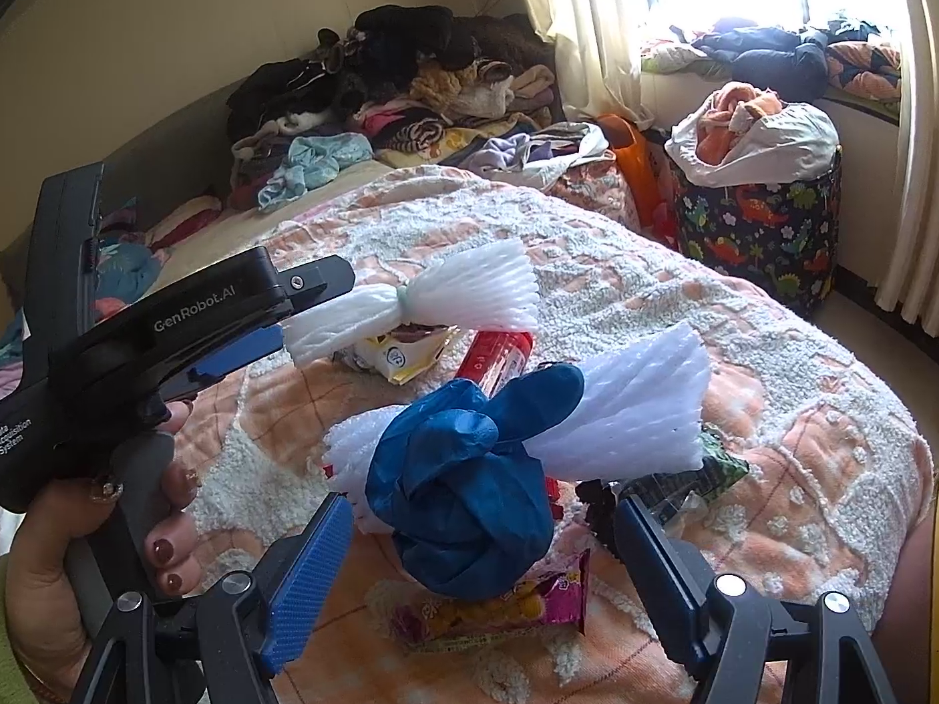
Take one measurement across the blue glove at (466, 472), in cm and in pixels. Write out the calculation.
Real size ≈ 6.7 cm
Edge pixels: (441, 594), (483, 394)
Size in the image = √((483 − 441)² + (594 − 394)²) = 204 px
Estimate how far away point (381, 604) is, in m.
0.153
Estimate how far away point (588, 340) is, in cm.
26.2
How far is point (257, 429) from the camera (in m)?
0.253
